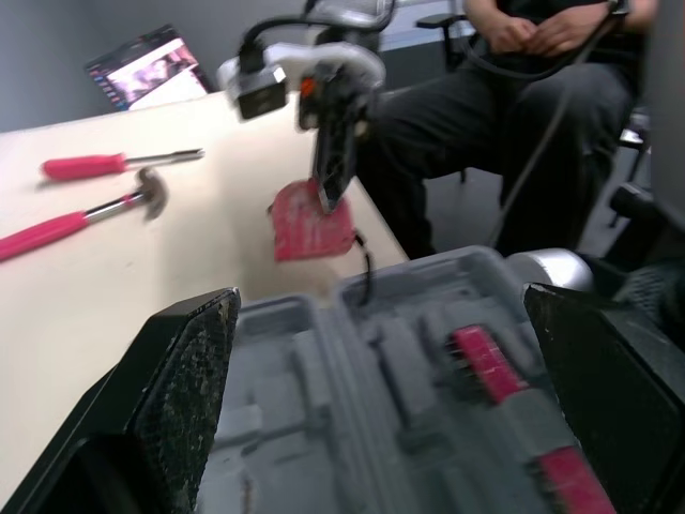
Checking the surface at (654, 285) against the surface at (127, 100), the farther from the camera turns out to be the surface at (127, 100).
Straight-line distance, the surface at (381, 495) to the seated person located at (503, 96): ninety-one centimetres.
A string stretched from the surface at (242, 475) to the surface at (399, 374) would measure nine centimetres.
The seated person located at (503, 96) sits ninety-one centimetres from the camera.
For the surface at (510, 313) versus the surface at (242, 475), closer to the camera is the surface at (242, 475).
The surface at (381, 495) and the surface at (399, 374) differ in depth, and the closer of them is the surface at (381, 495).
